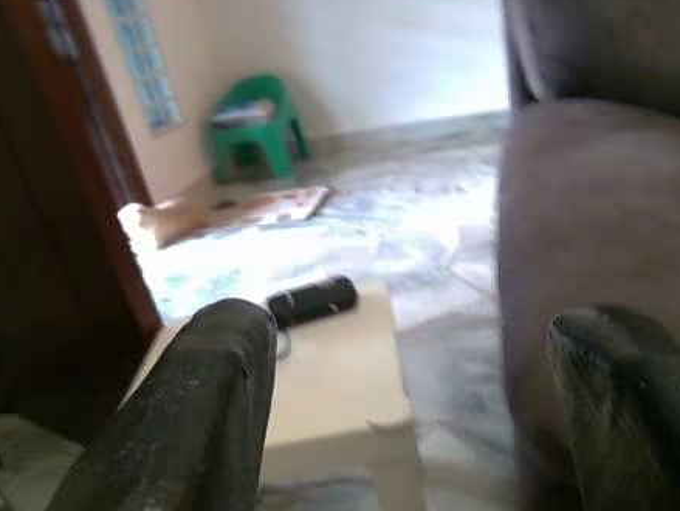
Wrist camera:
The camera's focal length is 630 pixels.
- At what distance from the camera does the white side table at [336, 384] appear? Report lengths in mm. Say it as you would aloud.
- six hundred sixty-six millimetres
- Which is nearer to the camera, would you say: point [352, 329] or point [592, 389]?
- point [592, 389]
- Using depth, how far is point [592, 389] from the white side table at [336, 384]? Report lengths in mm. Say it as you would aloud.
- five hundred ninety-seven millimetres
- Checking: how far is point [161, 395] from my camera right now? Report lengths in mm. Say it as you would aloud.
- sixty-eight millimetres
